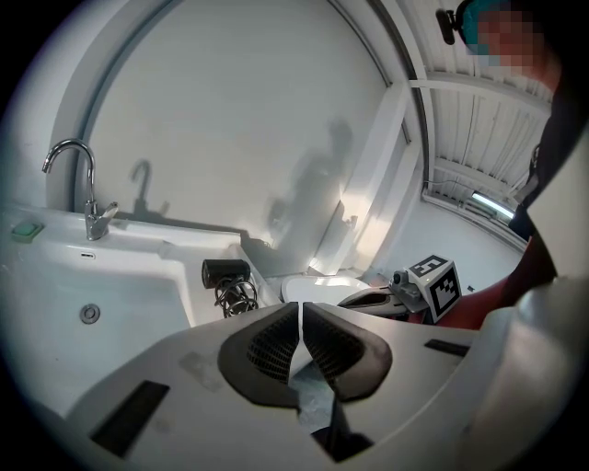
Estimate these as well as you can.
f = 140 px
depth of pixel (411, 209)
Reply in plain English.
The z-distance from the camera to pixel (411, 209) is 87.9 in.
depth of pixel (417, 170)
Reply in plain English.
The z-distance from the camera to pixel (417, 170) is 76.4 in.
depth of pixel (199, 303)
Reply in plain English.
The z-distance from the camera to pixel (199, 303) is 10.0 in.
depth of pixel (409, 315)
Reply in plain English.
The z-distance from the camera to pixel (409, 315) is 5.7 in.
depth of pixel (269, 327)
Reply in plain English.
The z-distance from the camera to pixel (269, 327) is 2.8 in.
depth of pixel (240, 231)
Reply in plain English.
The z-distance from the camera to pixel (240, 231) is 26.7 in.
